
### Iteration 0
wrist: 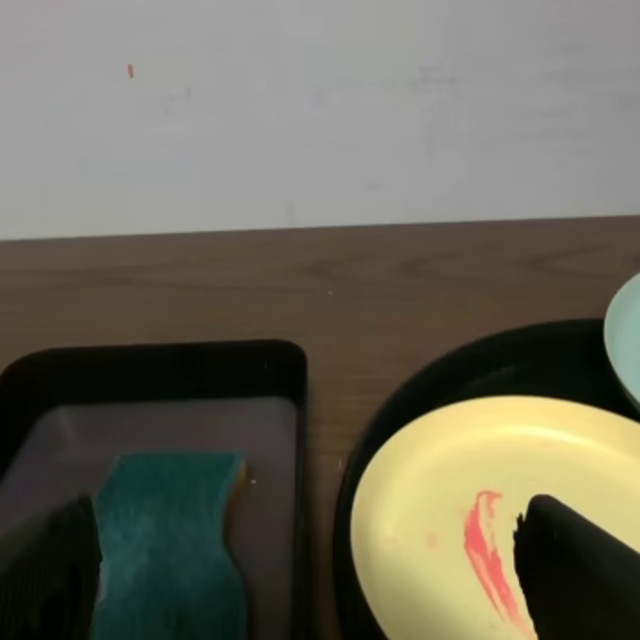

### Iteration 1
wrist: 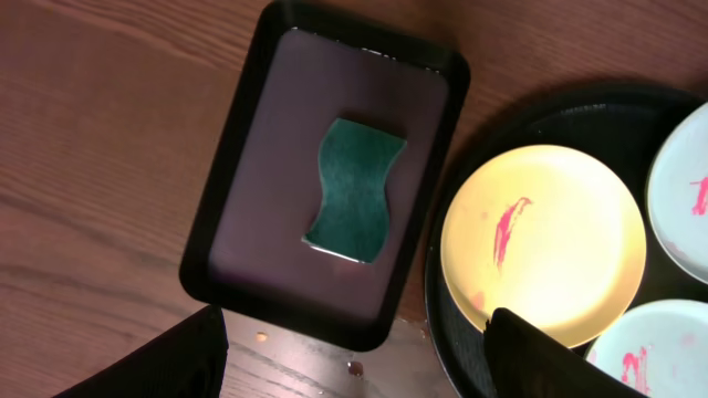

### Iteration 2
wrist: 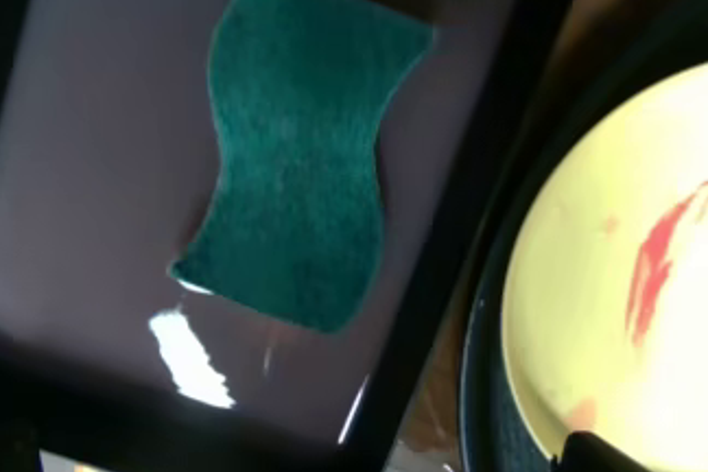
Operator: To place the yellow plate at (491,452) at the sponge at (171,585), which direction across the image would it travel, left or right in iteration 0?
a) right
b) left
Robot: b)
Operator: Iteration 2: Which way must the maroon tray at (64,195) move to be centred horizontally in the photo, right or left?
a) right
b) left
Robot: a)
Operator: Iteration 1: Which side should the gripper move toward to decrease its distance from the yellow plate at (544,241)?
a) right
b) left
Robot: a)
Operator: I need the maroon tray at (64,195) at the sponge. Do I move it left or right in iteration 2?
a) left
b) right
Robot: b)
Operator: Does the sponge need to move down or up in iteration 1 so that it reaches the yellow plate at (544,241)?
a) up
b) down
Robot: b)
